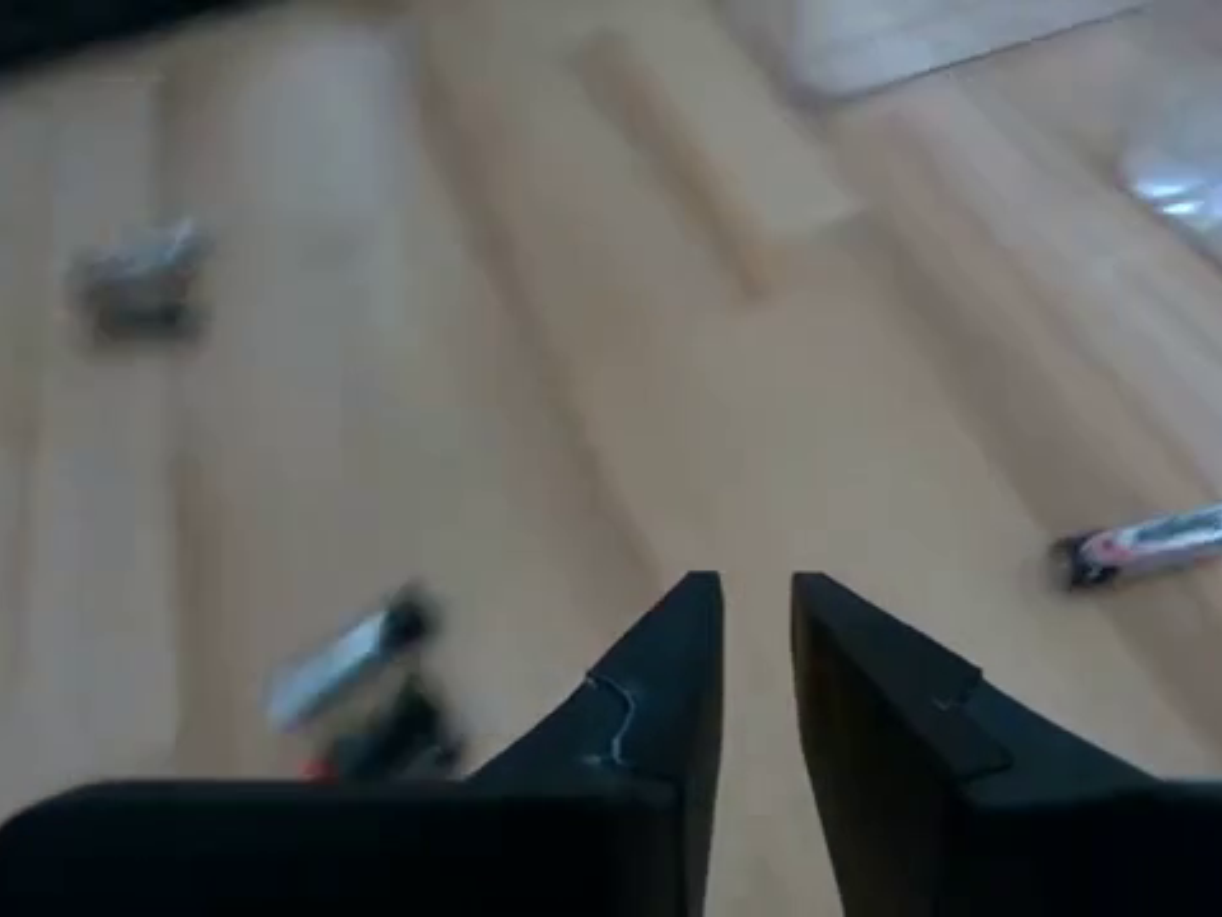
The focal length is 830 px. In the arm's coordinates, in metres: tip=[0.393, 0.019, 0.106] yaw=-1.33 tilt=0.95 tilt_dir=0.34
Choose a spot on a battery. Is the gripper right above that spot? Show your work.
Battery: pixel (1149, 541)
Spot straight below the gripper: (776, 797)
Error right in the picture ~ 0.106 m
Error up in the picture ~ 0.063 m
Picture right, in the arm's axes = (cos(yaw), sin(yaw)) = (cos(-1.33), sin(-1.33)) = (0.238, -0.971)
Picture up, in the arm's axes = (-sin(yaw), cos(yaw)) = (0.971, 0.238)
Move = error right * picture right + error up * picture up = 0.106 * (0.238, -0.971) + 0.063 * (0.971, 0.238) = (0.086, -0.088) m
Target = tip + move = (0.393, 0.019) + (0.086, -0.088) = (0.479, -0.069) m
Distance to move = sqrt(0.086**2 + (-0.088)**2) = 0.123 m
Lined up (within 0.02 m)? 0.123 >= 0.02, so no
